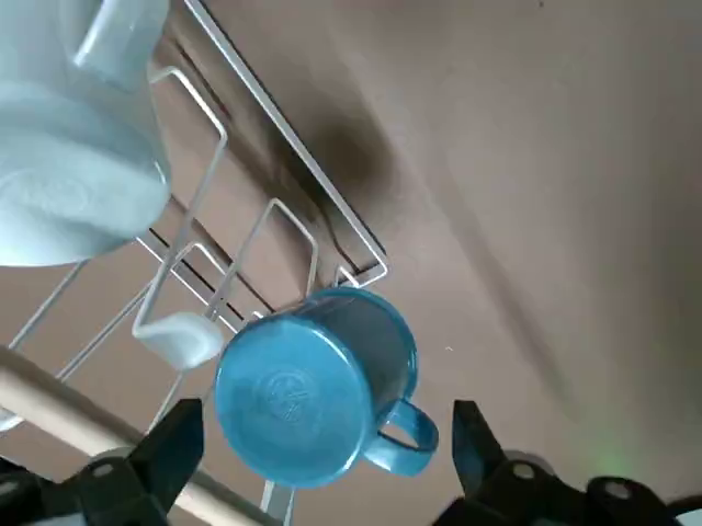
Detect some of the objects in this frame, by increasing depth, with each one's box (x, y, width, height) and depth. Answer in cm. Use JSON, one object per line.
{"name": "light blue mug", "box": [0, 0, 171, 266], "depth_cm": 10.1}
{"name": "white wire dish rack", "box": [0, 0, 389, 525], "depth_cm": 12.2}
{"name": "blue mug", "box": [215, 287, 223, 201], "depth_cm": 14.7}

